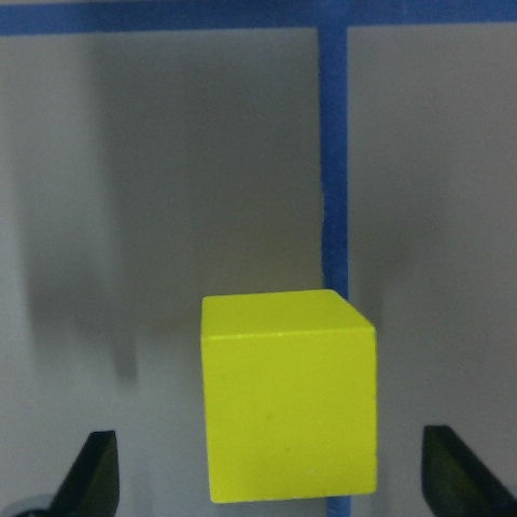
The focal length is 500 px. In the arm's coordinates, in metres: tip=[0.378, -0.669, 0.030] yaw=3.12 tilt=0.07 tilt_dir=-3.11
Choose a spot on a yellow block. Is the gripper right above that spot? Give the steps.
Yellow block: at (291, 399)
Spot straight below the gripper: (266, 439)
Gap right in the picture ~ 0.006 m
Gap up in the picture ~ 0.019 m
Picture right, in the arm's axes = (cos(yaw), sin(yaw)) = (cos(3.12), sin(3.12)) = (-1.000, 0.022)
Picture up, in the arm's axes = (-sin(yaw), cos(yaw)) = (-0.022, -1.000)
Move = gap right * picture right + gap up * picture up = 0.006 * (-1.000, 0.022) + 0.019 * (-0.022, -1.000) = (-0.006, -0.019) m
Goal = tip + move = (0.378, -0.669) + (-0.006, -0.019) = (0.372, -0.688) m
Length of the move = sqrt((-0.006)**2 + (-0.019)**2) = 0.01992 m
Lined up (within 0.02 m)? 0.01992 < 0.02, so yes
